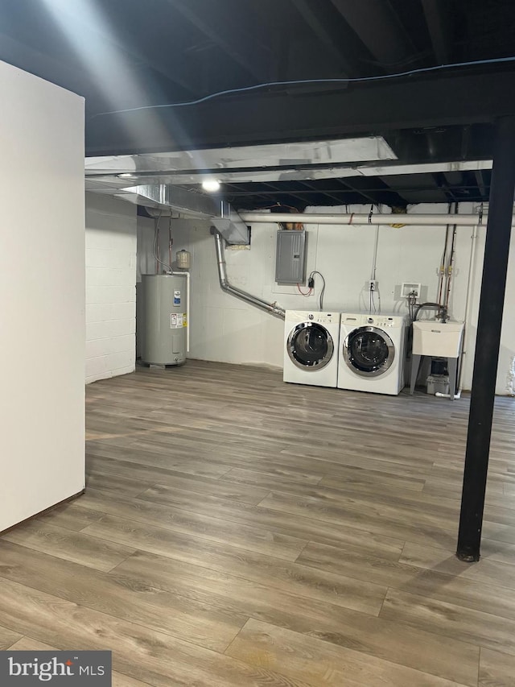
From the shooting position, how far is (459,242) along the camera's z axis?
5984 mm

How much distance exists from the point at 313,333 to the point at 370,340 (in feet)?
2.23

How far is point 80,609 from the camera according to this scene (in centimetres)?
198

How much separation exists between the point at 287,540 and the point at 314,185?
393cm

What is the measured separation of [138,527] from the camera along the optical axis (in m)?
2.64

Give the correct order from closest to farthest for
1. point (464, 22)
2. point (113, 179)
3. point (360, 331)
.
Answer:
point (464, 22) < point (113, 179) < point (360, 331)

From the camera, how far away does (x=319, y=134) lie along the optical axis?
2.70 meters

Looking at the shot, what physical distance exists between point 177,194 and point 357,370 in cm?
279

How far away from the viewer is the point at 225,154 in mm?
3320

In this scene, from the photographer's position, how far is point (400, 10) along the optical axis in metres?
2.20

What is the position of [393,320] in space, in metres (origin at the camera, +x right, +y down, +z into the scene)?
(1.47, -0.24, 5.55)

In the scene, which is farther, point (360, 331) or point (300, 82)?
point (360, 331)

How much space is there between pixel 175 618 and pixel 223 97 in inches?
102

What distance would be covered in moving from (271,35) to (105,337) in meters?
4.23

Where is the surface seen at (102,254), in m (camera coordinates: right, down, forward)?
(-1.78, -1.02, 5.87)

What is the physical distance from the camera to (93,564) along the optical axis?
2.30m

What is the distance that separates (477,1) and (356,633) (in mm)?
2579

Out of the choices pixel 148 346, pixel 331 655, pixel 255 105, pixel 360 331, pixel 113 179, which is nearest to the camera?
pixel 331 655

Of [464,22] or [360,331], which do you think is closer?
[464,22]

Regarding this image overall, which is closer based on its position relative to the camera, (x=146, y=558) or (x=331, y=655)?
(x=331, y=655)

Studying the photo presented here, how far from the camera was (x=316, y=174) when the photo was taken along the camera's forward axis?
3.87 meters

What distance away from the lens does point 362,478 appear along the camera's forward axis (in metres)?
3.37

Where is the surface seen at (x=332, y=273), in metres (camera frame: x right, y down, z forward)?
(0.98, -0.91, 6.63)
